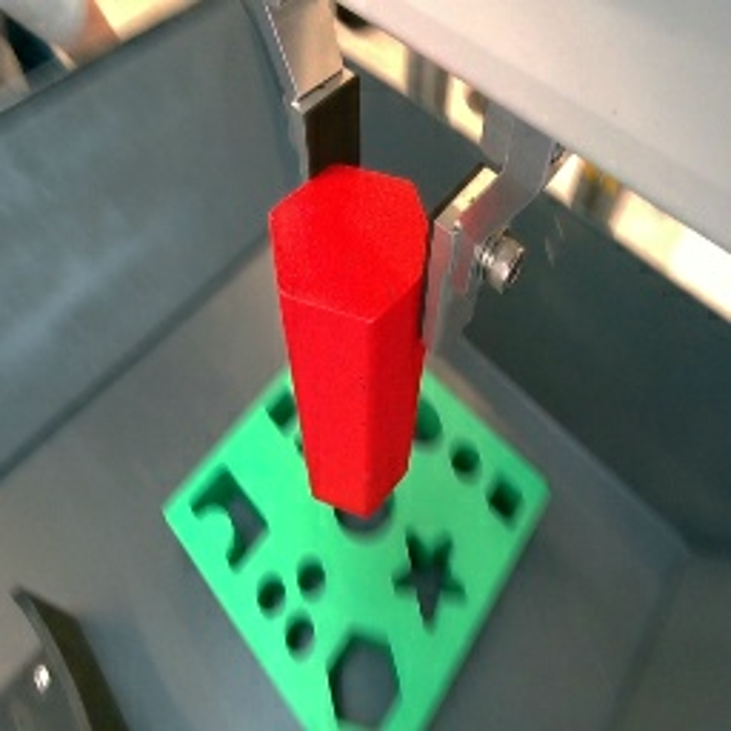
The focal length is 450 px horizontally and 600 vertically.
Comparing how far pixel x=455, y=381 and the board at x=358, y=561 are from the camera, the farther is pixel x=455, y=381.
Measured from the camera, the peg at x=349, y=338 is 11.6 centimeters away.
In camera coordinates, pixel x=38, y=675 has a depth of 34.9 centimeters.
The distance from the camera to pixel x=258, y=555 comes out to 34.6 centimeters.
Pixel x=209, y=89 lies at roughly 49.7 centimeters from the camera.
The camera sees pixel x=64, y=606 at a depth of 37.8 centimeters.
